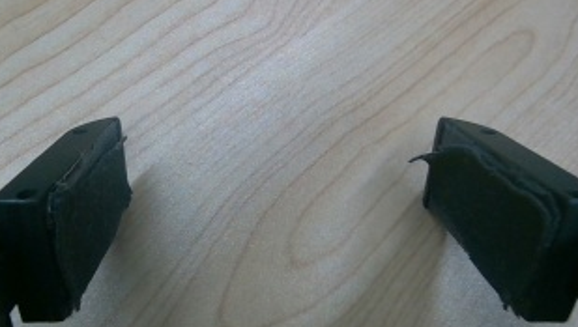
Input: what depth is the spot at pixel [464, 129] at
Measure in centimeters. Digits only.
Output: 8.7
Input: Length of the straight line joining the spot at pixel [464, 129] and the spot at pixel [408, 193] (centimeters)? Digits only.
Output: 2.8
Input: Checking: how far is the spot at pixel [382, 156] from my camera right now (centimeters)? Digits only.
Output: 11.4
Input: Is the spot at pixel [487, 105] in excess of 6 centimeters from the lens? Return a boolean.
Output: true
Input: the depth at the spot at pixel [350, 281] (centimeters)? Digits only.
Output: 10.0
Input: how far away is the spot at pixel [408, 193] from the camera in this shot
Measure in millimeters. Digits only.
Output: 111
